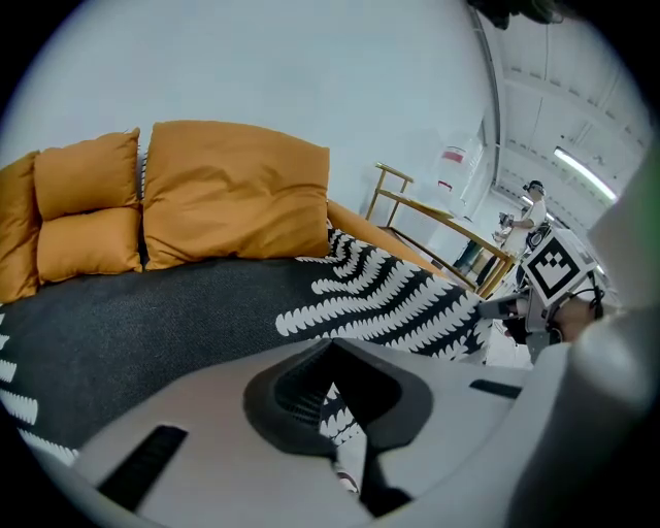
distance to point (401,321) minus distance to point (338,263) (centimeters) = -16.2
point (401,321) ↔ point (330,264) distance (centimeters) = 25.8
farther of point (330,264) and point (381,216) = point (381,216)
